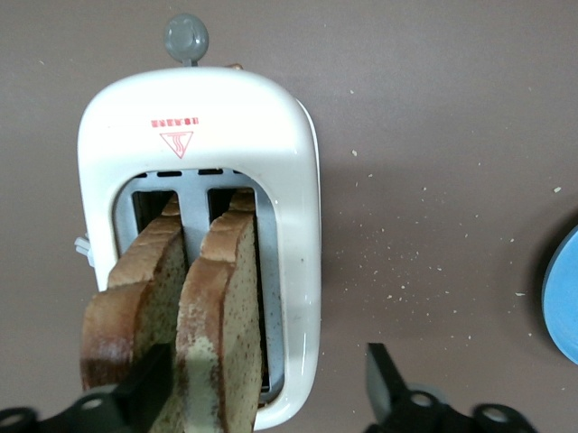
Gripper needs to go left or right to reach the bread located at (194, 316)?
Left.

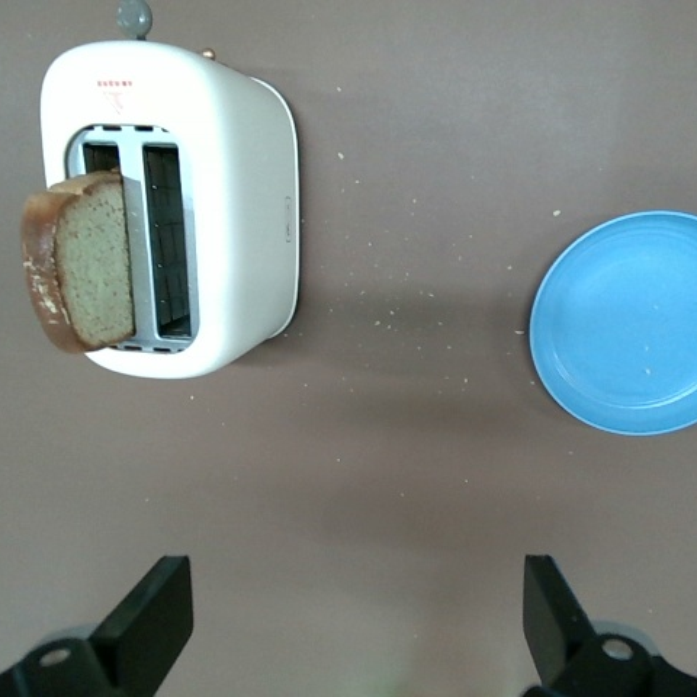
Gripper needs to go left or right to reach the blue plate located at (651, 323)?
Right.

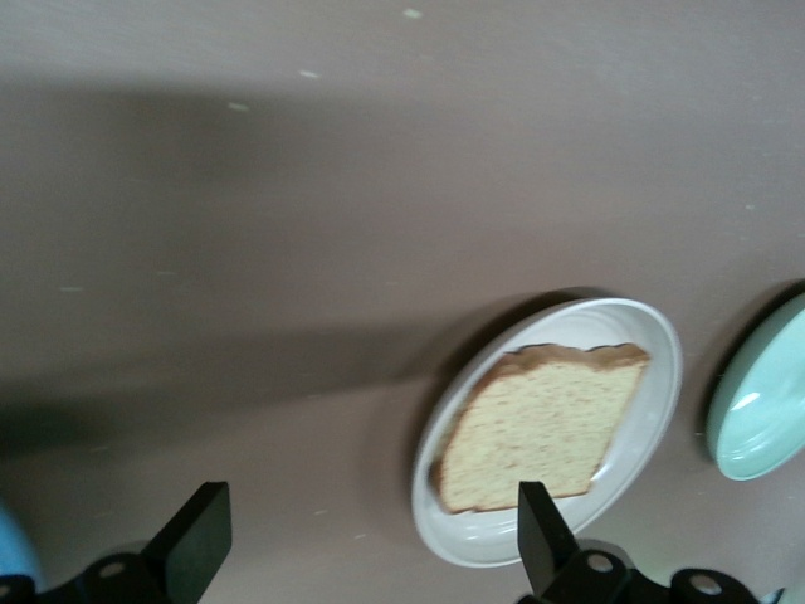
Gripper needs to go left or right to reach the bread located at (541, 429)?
Right.

